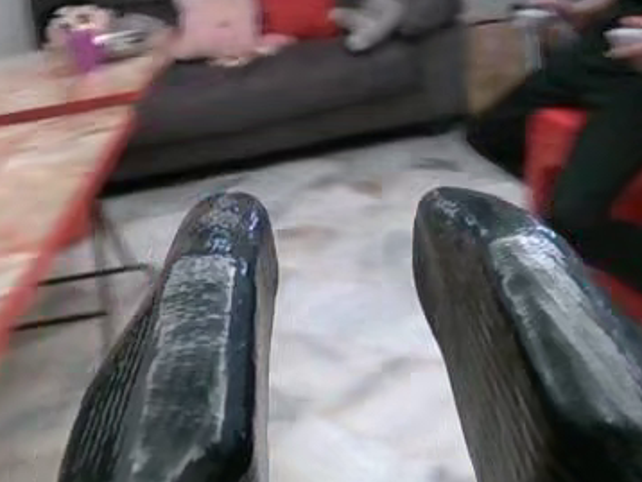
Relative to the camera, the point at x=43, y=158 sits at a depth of 33.6 in.
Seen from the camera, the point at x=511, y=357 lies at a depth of 2.7 in.
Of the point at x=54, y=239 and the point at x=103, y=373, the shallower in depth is the point at x=103, y=373.
